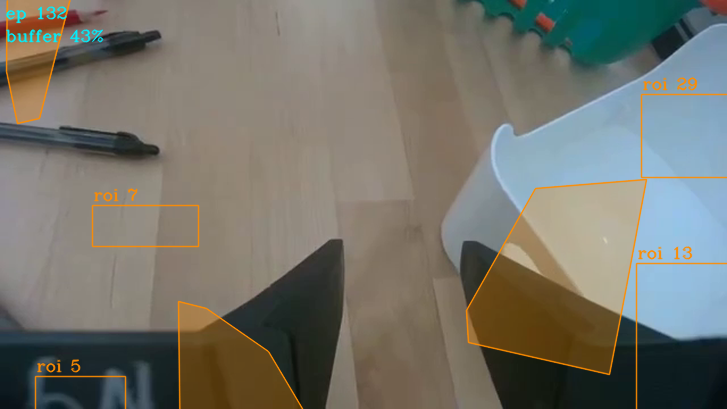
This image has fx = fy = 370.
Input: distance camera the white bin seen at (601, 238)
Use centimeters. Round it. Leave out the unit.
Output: 22
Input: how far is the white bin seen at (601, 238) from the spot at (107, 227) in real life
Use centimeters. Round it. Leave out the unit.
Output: 28
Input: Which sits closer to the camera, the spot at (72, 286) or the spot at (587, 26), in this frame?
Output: spot at (72, 286)
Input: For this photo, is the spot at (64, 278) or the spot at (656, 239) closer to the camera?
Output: spot at (64, 278)
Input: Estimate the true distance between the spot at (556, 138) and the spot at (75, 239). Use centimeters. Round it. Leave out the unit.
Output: 26
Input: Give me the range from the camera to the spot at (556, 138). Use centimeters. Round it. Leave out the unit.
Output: 21
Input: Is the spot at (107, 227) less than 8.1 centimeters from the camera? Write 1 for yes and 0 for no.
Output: 0
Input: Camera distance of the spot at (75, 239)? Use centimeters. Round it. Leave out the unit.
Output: 18
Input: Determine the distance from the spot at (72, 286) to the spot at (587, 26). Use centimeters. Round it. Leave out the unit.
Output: 35
